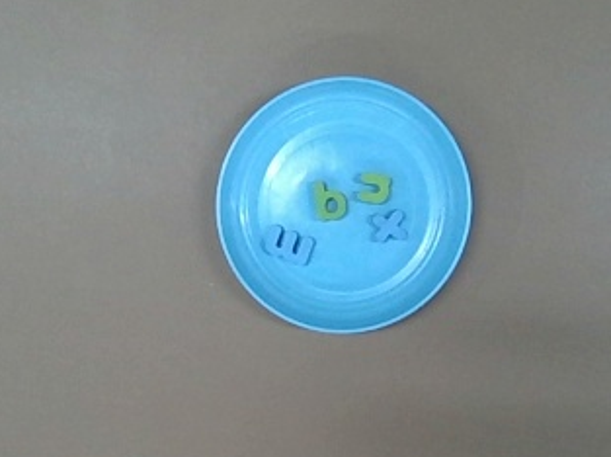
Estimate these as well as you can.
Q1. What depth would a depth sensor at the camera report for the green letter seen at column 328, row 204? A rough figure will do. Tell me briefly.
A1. It's roughly 61 cm from the lens.

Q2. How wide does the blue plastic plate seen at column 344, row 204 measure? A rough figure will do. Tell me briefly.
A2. Close to 20 cm.

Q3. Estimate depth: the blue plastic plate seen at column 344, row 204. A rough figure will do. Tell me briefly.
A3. Estimated at 61 cm.

